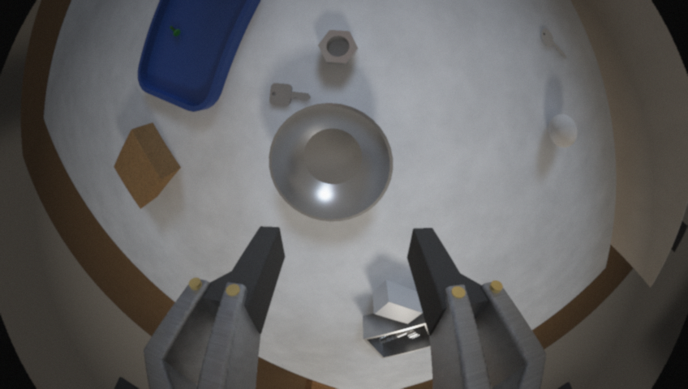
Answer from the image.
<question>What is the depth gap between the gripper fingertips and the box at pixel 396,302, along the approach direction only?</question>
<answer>I'd say 109 mm.</answer>
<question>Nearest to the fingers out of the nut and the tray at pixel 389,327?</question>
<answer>It's the nut.</answer>
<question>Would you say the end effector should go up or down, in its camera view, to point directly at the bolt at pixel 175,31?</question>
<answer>Needs to go up.</answer>
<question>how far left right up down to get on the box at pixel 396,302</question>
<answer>70 mm to the right and 197 mm down in the end effector's frame.</answer>
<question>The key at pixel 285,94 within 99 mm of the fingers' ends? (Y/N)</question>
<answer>N</answer>
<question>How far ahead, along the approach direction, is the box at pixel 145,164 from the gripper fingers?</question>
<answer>Approximately 119 mm.</answer>
